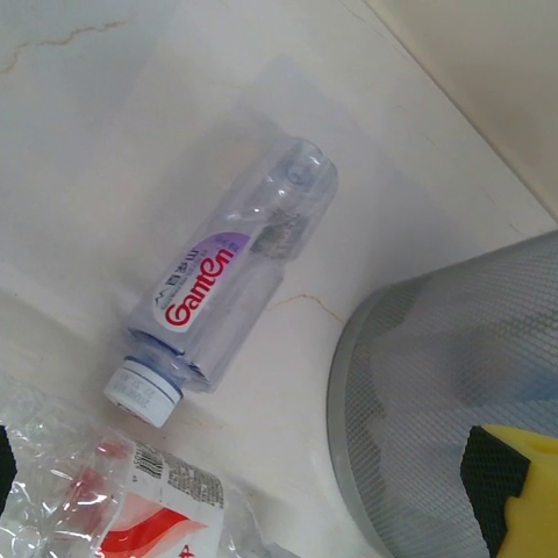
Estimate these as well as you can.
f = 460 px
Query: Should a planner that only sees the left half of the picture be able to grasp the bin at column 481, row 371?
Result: no
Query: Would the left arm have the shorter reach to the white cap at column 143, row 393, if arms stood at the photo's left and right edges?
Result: yes
